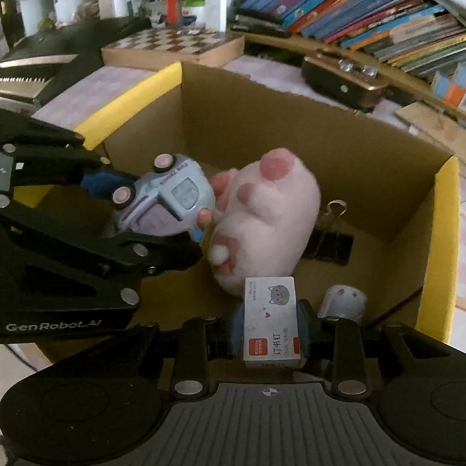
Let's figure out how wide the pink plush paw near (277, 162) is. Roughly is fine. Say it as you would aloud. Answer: one inch
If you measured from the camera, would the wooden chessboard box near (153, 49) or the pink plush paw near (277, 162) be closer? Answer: the pink plush paw
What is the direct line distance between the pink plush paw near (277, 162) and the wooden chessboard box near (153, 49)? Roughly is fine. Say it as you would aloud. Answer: seventeen inches
